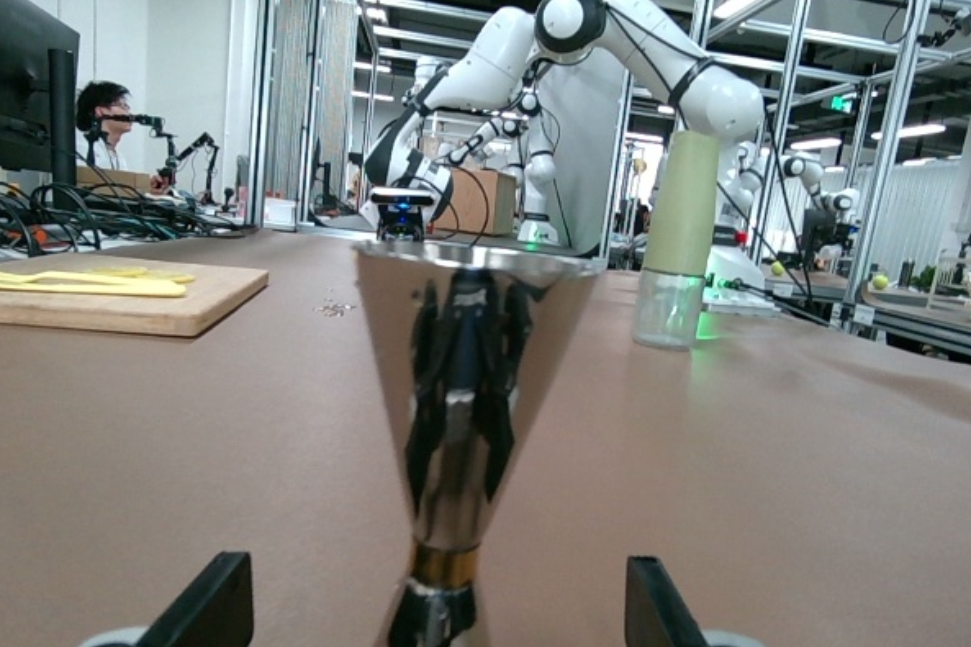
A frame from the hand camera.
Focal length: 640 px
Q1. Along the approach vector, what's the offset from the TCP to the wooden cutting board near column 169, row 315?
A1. 32.8 cm

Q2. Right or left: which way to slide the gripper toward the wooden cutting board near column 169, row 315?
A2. Left

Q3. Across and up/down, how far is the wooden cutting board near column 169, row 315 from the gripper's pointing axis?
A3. Left 23.1 cm, up 4.2 cm

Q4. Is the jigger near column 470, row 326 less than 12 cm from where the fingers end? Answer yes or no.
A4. Yes

